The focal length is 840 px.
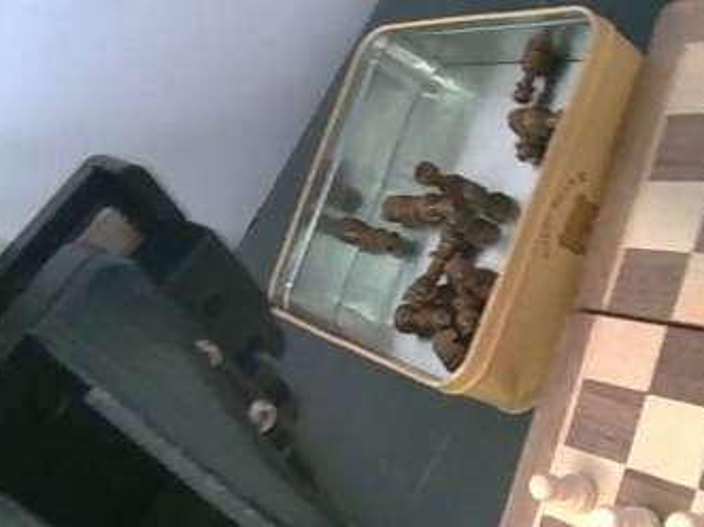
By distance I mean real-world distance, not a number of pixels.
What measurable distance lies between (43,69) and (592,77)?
16.66 inches

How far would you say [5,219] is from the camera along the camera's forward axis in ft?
2.171

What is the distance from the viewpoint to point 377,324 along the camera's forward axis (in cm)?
50.3

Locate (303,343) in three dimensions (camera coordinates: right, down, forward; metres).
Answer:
(-0.033, 0.055, 0.564)

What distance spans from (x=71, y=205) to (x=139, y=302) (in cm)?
3.5

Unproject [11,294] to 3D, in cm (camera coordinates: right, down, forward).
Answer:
(-6.4, 0.6, 15.4)

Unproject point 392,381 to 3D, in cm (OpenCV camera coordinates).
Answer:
(2.3, 6.9, 48.1)

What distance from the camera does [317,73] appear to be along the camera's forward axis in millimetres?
716

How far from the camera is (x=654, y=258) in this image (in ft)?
1.130

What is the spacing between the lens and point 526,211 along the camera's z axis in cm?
36.5

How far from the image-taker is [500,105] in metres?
0.483

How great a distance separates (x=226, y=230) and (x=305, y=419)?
0.263 metres

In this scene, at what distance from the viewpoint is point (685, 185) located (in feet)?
1.134

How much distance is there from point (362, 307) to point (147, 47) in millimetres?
283

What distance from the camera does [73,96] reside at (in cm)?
64.2

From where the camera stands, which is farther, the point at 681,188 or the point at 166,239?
the point at 681,188

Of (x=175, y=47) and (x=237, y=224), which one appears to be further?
(x=237, y=224)

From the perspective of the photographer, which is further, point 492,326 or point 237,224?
point 237,224

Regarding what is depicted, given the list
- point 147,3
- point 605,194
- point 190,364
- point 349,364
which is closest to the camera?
point 190,364

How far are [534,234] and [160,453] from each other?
10.75 inches

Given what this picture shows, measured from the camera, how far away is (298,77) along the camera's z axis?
71.0cm

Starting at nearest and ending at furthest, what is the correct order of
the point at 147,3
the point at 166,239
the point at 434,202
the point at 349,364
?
the point at 166,239, the point at 434,202, the point at 349,364, the point at 147,3

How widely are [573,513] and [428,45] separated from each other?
0.950ft
